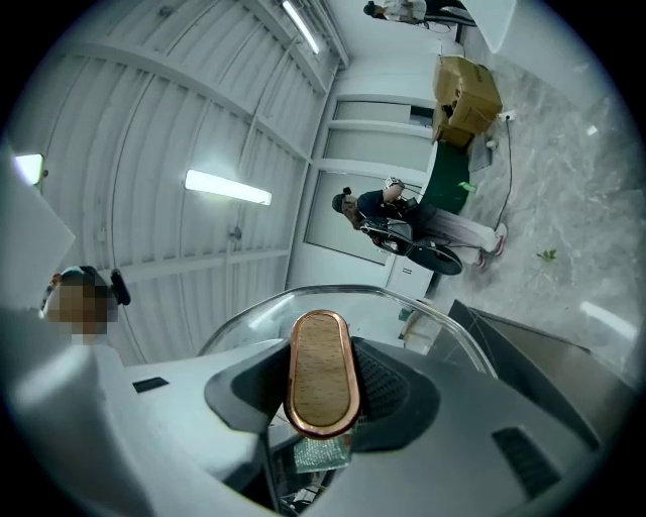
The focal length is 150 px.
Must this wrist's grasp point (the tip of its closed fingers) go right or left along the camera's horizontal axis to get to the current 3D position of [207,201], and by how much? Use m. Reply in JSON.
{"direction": "left", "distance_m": 1.395}

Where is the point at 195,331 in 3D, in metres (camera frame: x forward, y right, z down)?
(1.705, -1.861, 0.975)

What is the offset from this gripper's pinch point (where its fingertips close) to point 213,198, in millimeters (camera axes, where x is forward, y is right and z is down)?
(1443, -1355, -870)

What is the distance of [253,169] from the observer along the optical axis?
6.348 feet

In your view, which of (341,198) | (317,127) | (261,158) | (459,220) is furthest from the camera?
(317,127)

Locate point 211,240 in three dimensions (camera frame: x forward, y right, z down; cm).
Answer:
(170.5, -146.2, -30.8)

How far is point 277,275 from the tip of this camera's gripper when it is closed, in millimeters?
3367

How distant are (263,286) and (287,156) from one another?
2.594 metres

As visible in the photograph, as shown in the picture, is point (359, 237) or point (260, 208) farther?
point (359, 237)

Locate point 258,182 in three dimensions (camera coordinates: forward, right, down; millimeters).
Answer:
(2111, -1018, -1292)

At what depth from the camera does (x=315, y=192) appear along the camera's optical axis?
10.073 feet

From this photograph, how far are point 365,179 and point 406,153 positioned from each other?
925mm

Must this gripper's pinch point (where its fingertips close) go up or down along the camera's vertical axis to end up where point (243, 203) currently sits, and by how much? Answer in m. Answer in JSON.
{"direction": "up", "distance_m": 0.954}

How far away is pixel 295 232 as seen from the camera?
327.6 centimetres

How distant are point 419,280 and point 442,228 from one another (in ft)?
4.075

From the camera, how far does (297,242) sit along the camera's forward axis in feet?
10.778

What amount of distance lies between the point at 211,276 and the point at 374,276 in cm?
266.8

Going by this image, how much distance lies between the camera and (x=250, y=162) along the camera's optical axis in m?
1.837

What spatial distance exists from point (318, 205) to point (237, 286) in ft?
7.289

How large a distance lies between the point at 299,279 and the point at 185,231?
2.355 metres

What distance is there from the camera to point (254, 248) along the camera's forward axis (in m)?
2.490

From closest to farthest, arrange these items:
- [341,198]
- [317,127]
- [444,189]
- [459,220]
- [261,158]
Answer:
[459,220], [341,198], [444,189], [261,158], [317,127]

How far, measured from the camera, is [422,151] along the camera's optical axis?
7.013 feet

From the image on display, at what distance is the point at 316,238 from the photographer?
3178mm

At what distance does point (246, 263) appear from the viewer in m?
2.414

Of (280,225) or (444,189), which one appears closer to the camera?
(444,189)
